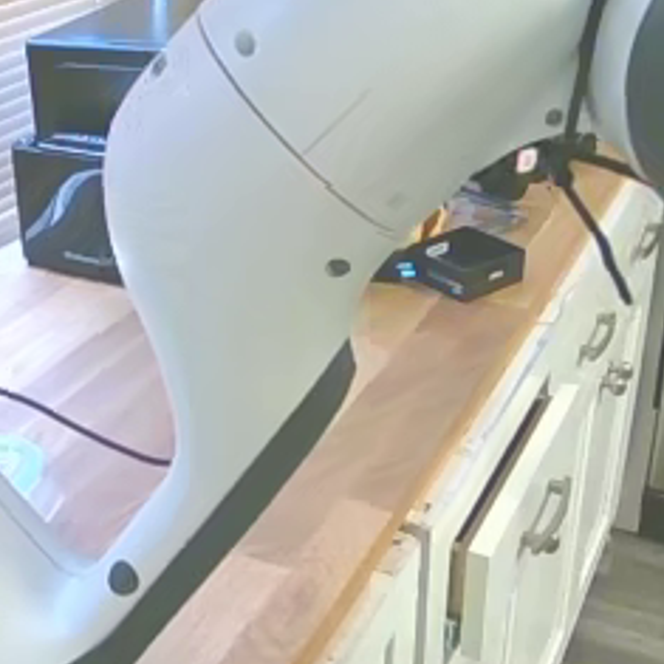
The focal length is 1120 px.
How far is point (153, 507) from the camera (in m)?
0.431
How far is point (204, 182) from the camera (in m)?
0.355
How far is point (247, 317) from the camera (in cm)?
37.3
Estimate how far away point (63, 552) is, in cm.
49.5
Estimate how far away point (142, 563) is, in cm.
43.1
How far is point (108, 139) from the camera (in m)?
0.384
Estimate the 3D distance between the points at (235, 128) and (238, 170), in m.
0.013
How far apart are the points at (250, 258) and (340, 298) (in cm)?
4.0
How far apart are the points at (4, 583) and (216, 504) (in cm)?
10.9
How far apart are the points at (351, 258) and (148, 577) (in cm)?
15.2
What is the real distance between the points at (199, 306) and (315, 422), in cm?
6.3
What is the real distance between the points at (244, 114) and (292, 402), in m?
0.104
